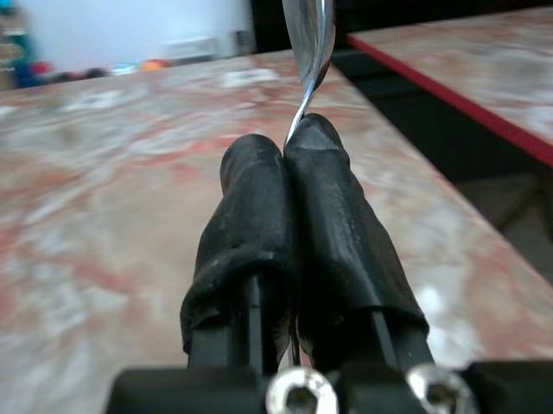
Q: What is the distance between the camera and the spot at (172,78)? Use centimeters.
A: Roughly 82.5 cm
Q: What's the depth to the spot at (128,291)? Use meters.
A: Roughly 0.237 m
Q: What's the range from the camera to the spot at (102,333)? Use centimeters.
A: Roughly 20.9 cm
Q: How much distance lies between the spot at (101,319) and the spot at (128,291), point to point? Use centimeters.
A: Roughly 2.5 cm
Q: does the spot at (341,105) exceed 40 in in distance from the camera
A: No
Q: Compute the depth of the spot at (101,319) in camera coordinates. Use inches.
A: Roughly 8.6 in
